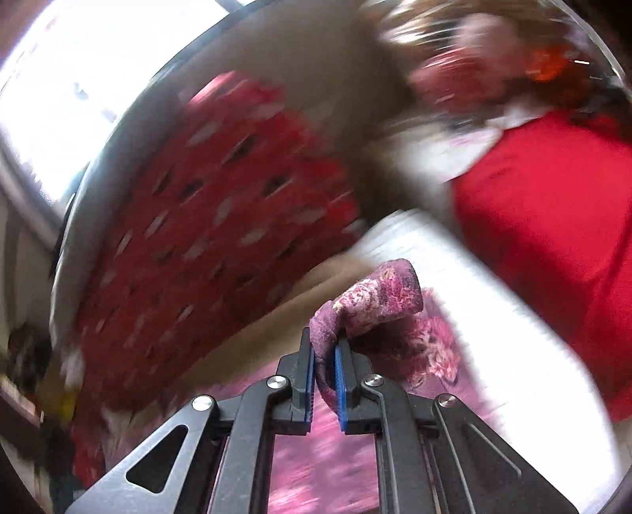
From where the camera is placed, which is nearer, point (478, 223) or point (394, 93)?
point (478, 223)

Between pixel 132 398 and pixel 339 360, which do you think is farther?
pixel 132 398

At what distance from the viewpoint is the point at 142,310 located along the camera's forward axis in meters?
0.386

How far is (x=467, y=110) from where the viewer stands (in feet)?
1.081

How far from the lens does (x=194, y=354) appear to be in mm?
484

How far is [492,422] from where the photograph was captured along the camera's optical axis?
0.415 ft

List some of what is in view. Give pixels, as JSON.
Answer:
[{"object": "bright red cloth", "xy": [553, 237]}]

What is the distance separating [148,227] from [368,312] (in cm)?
36.6

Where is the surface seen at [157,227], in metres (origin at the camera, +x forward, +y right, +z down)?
(0.317, -0.255, -0.067)

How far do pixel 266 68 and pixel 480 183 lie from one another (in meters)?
0.480

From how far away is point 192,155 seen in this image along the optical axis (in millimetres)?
282

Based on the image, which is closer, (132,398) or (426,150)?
(426,150)

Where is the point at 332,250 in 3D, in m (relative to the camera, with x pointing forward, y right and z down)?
(0.435, 0.022, -0.034)

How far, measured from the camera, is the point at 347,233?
16.89 inches

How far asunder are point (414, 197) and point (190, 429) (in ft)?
1.480

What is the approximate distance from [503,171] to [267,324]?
0.417 metres

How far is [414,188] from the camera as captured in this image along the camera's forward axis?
39.9 cm

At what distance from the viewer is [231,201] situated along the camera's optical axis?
0.330m
